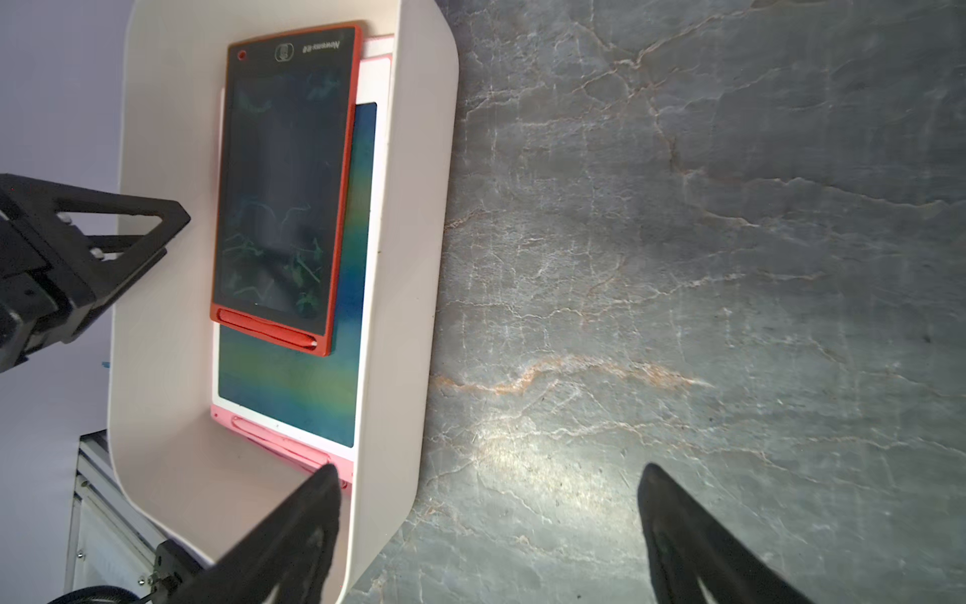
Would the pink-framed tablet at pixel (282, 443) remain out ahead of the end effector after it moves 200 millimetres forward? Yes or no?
no
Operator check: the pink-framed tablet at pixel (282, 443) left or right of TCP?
left
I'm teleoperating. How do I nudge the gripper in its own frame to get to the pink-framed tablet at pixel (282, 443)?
left: 169 millimetres, then down: 138 millimetres, then forward: 133 millimetres
